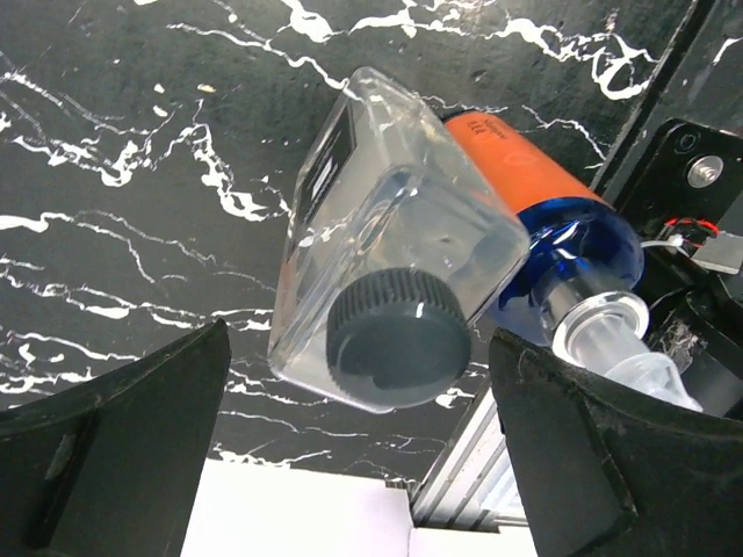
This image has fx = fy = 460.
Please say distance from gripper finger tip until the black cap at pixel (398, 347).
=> Close to 4.5 cm.
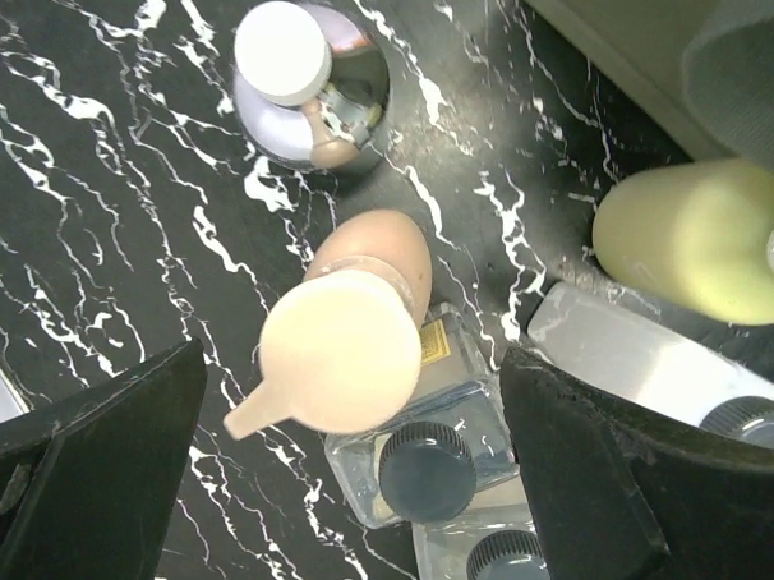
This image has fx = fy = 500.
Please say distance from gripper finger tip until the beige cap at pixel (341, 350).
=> Close to 0.6 cm.
